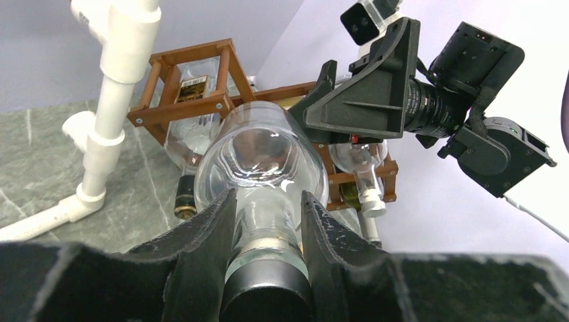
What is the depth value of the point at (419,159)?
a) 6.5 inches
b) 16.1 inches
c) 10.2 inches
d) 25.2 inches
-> d) 25.2 inches
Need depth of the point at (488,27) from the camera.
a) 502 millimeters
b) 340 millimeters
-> a) 502 millimeters
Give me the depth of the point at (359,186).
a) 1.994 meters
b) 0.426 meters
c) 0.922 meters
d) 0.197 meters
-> b) 0.426 meters
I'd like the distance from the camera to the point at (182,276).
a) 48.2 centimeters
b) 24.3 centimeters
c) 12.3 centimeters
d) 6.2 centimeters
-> d) 6.2 centimeters
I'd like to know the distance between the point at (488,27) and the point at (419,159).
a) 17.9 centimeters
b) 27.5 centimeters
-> b) 27.5 centimeters
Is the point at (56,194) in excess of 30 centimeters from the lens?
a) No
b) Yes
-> b) Yes
